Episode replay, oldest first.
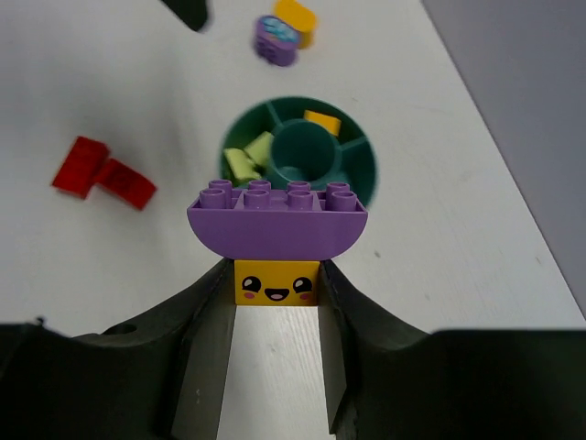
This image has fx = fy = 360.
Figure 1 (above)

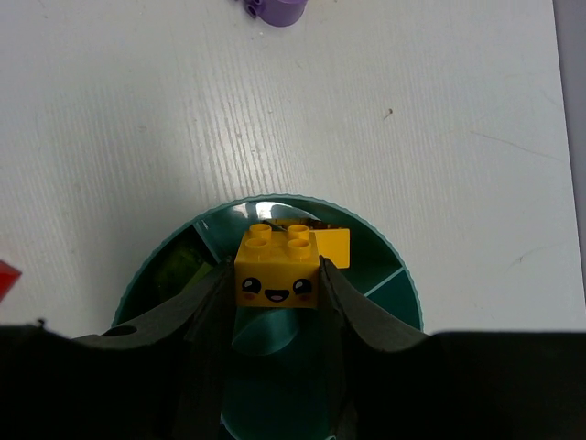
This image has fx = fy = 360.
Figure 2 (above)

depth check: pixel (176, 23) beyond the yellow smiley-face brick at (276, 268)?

yes

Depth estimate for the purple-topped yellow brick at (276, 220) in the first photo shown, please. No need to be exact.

0.13 metres

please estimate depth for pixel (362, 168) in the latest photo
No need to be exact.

0.27 metres

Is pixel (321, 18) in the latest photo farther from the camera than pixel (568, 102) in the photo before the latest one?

no

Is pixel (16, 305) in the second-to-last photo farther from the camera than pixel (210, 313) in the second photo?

yes

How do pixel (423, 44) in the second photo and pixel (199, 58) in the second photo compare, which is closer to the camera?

pixel (199, 58) in the second photo

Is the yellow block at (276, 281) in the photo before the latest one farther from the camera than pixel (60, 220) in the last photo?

no

